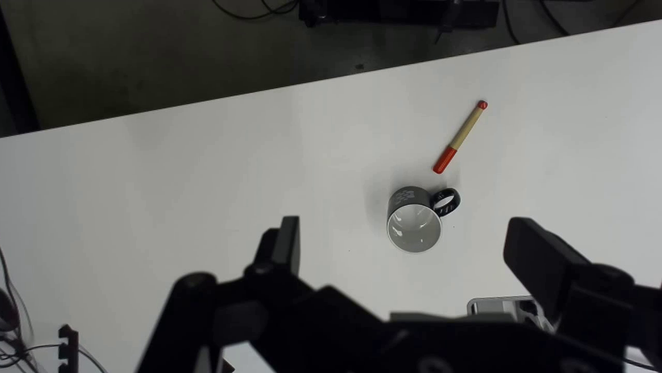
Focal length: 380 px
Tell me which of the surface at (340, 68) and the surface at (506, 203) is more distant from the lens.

the surface at (340, 68)

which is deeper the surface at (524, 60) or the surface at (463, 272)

the surface at (463, 272)

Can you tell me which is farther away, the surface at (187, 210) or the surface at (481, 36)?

the surface at (481, 36)

